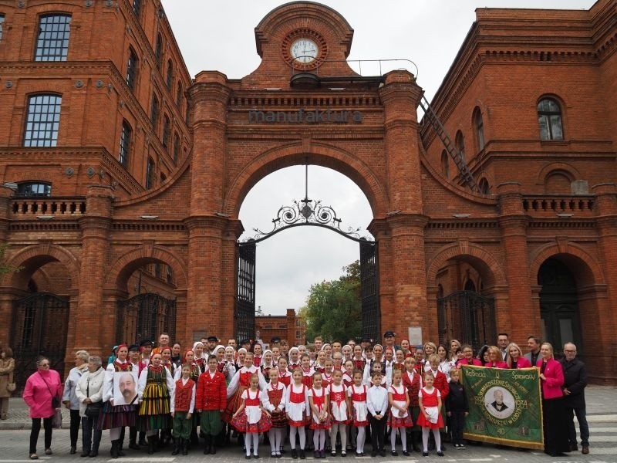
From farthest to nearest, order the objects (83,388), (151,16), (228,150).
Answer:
(151,16)
(228,150)
(83,388)

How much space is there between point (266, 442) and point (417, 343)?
7.76 metres

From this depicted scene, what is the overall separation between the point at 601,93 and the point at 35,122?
88.5ft

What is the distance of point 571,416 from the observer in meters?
8.99

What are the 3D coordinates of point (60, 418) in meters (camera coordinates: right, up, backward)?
(-4.83, -3.64, -9.74)

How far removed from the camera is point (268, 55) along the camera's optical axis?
20047 millimetres

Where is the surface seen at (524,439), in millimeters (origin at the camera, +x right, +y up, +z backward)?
(4007, -3850, -9266)

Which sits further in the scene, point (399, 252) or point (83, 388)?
point (399, 252)

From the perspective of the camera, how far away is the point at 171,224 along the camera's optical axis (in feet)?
58.8

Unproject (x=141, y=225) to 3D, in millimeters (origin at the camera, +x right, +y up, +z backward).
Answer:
(-5966, 207, -17875)

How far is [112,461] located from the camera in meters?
8.55

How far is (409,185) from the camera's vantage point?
1791cm

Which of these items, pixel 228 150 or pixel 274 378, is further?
pixel 228 150

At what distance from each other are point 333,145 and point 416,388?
11.4m

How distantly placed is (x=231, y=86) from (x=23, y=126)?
11.6 metres

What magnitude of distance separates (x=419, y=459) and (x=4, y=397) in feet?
33.8

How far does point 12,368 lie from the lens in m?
13.1

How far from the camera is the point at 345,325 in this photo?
4984cm

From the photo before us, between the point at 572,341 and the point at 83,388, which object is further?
the point at 572,341

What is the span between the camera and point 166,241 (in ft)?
58.6

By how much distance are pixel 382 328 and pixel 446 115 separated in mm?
16710

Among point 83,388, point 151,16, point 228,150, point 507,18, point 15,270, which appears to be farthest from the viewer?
point 151,16

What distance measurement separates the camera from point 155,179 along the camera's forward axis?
31641mm
